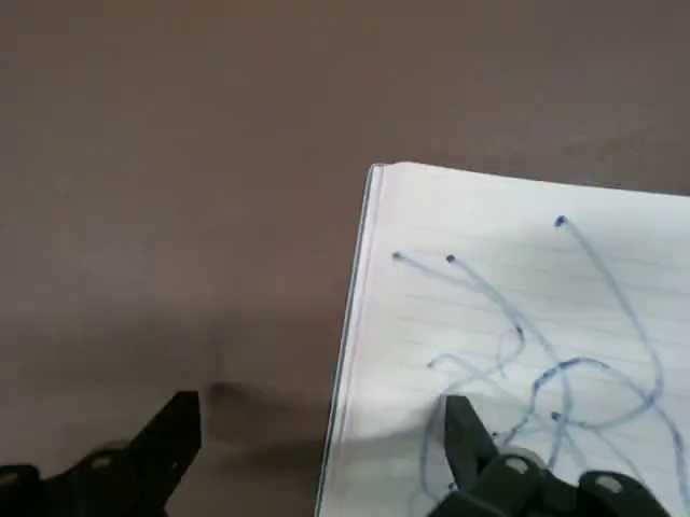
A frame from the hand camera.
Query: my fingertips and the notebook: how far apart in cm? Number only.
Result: 8.3
